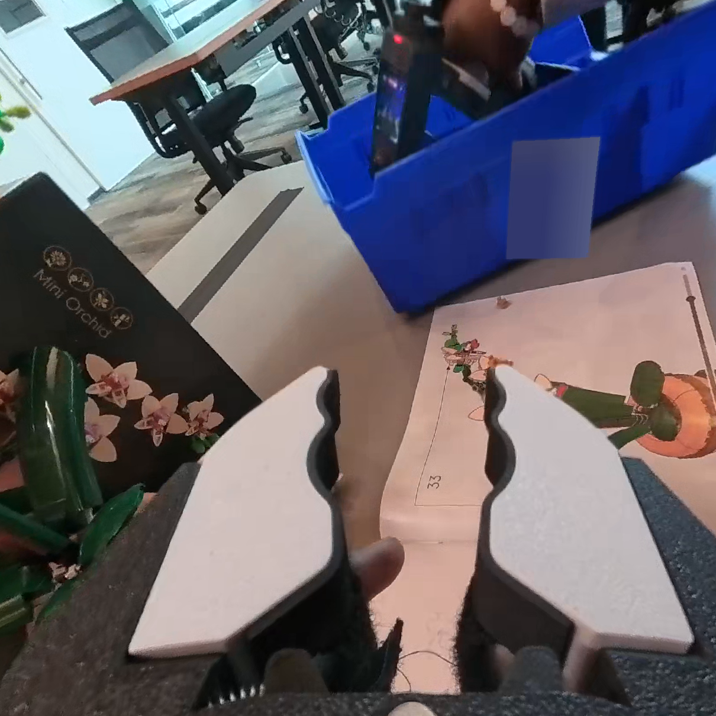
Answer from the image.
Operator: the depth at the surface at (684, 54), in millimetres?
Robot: 288 millimetres
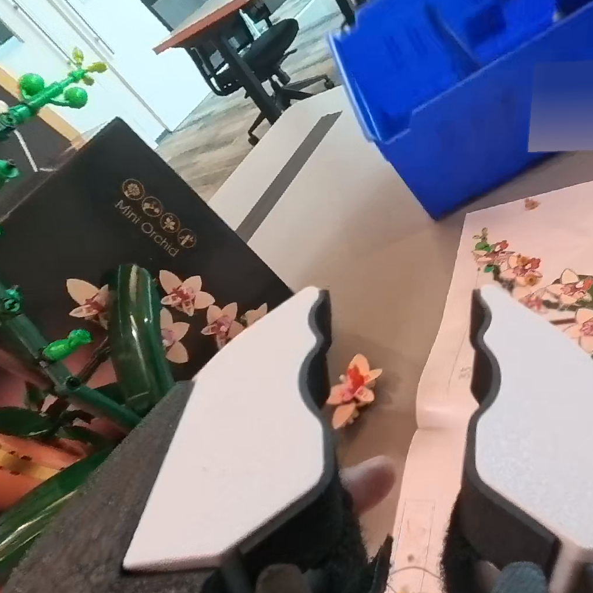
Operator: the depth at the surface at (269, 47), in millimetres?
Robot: 2845 millimetres
